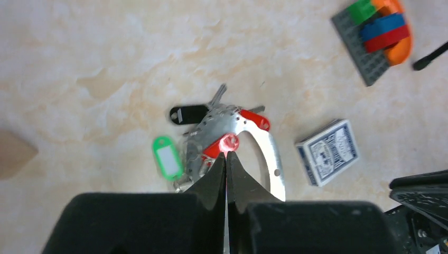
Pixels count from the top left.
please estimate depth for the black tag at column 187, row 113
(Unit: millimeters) ~255 millimeters
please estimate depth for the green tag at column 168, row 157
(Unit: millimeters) ~243 millimeters
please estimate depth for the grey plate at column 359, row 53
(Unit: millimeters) ~365 millimeters
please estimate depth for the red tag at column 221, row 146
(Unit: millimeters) ~258 millimeters
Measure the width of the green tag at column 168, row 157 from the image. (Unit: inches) ~1 inch
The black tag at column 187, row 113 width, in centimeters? ~2 centimeters
